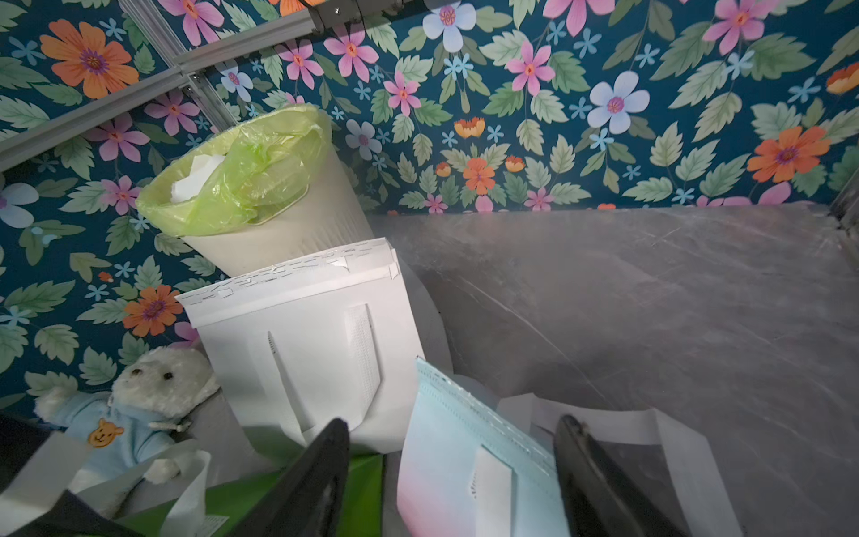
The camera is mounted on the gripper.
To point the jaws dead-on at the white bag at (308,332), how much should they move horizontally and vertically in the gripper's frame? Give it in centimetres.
Move the gripper 14.3 centimetres left and 11.4 centimetres down.

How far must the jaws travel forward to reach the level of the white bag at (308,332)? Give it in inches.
Around 7.3 inches to go.

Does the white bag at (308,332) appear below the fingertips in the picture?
No.

